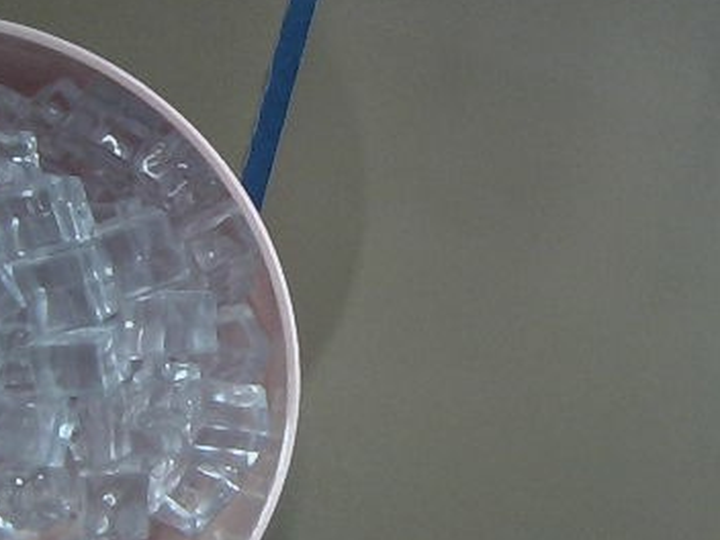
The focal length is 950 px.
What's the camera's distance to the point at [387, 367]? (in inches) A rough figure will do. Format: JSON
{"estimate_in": 15}
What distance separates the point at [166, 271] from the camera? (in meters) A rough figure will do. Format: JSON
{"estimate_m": 0.31}
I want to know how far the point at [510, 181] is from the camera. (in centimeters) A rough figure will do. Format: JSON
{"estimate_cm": 36}
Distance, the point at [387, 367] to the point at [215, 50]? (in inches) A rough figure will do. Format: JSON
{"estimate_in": 5}
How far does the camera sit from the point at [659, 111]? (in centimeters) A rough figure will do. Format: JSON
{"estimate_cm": 35}
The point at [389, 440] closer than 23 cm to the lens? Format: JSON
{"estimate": false}
